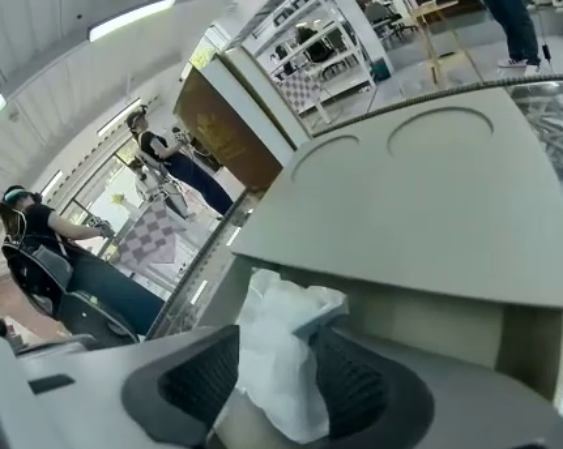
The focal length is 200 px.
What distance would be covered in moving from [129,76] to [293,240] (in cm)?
461.6

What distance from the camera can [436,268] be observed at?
0.071m

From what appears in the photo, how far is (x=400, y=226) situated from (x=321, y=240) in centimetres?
4.8

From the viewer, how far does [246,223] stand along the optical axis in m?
0.209

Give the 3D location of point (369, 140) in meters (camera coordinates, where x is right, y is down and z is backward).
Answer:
(0.081, -0.079, -0.168)

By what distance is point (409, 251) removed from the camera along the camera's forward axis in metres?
0.084

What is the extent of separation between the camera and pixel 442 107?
12.8 centimetres

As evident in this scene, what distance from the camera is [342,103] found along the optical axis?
2.556m

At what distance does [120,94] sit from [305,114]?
363.0 centimetres

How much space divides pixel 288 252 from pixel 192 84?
0.871ft

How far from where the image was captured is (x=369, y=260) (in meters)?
0.095

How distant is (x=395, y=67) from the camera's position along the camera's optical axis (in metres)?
2.372

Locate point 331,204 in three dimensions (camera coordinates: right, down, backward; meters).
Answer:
(0.037, -0.015, -0.145)

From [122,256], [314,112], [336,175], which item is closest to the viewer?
[336,175]

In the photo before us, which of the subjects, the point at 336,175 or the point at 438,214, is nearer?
the point at 438,214

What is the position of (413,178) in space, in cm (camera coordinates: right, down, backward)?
(8.2, -3.0, -10.9)

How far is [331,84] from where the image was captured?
288.3 cm

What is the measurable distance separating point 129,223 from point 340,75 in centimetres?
377.2

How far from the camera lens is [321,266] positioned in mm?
111

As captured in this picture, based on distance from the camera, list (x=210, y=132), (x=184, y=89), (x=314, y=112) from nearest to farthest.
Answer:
(x=184, y=89)
(x=210, y=132)
(x=314, y=112)

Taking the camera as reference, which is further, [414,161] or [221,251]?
[221,251]

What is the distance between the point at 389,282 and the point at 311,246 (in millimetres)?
57
